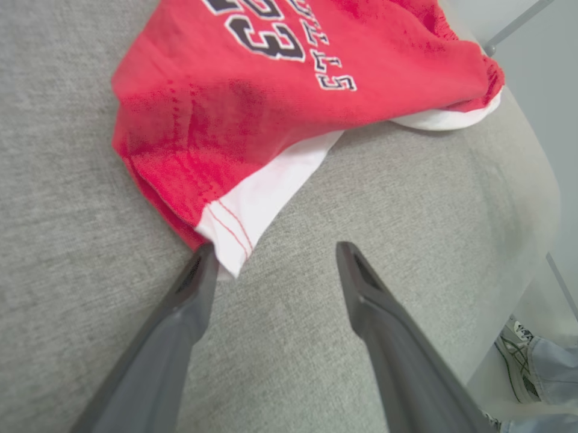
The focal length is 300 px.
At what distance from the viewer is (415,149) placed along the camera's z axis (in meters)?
0.211

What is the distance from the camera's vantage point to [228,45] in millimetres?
91

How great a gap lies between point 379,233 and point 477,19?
1.356 m

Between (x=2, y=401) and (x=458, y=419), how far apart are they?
0.105 meters

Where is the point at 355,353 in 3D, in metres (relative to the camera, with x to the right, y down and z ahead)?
(0.031, 0.064, 0.133)

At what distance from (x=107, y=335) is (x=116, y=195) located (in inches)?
1.74

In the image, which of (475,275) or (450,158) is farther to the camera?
(450,158)

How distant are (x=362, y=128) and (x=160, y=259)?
0.139 metres

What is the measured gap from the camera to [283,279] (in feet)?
0.398

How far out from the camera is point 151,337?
66 mm

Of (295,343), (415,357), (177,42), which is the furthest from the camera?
(295,343)

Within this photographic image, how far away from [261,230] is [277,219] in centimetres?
1.3

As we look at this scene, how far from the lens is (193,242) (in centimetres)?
10.3

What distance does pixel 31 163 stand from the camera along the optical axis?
0.282ft

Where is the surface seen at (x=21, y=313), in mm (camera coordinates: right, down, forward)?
(-72, 26, 75)

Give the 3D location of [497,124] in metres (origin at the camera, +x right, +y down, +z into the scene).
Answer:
(0.236, -0.105, 0.336)

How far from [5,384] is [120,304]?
0.032m

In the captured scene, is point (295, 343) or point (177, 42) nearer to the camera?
point (177, 42)

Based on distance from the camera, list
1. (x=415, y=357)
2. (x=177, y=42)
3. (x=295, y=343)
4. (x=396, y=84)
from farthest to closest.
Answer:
(x=396, y=84), (x=295, y=343), (x=177, y=42), (x=415, y=357)

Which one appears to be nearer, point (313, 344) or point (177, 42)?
point (177, 42)

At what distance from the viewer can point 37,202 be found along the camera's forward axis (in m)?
0.084

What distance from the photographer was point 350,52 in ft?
0.490

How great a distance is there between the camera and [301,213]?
13.7cm
